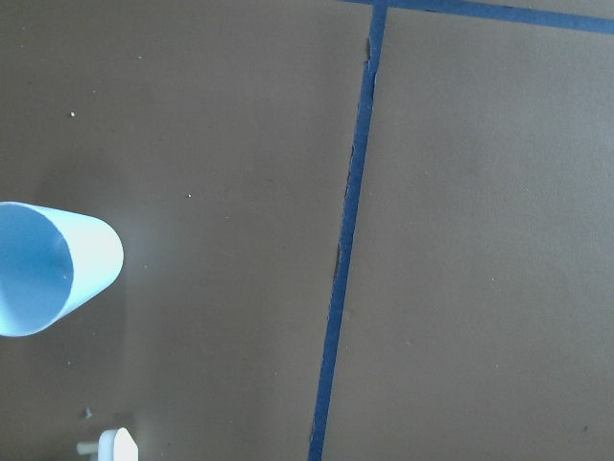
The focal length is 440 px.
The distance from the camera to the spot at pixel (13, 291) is 11 in.
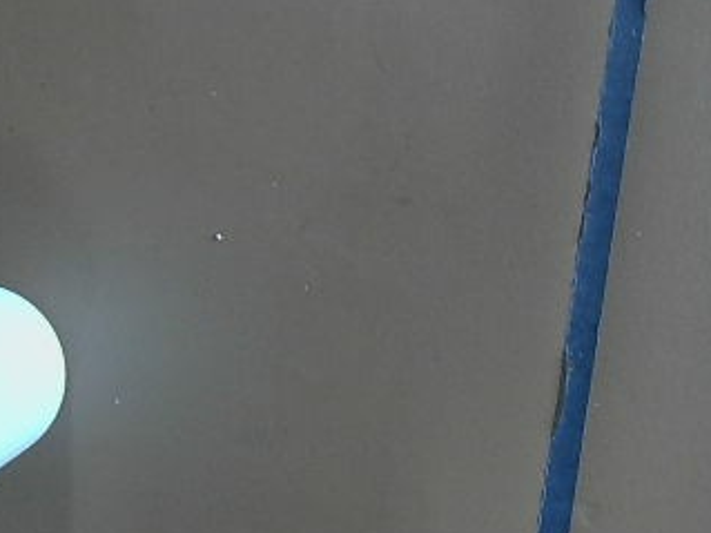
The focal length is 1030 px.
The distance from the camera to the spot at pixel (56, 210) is 14 in.
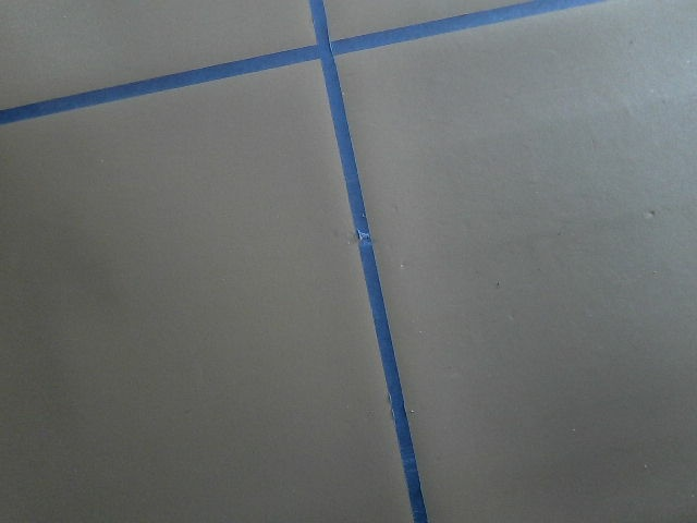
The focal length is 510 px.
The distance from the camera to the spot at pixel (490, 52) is 14 in.
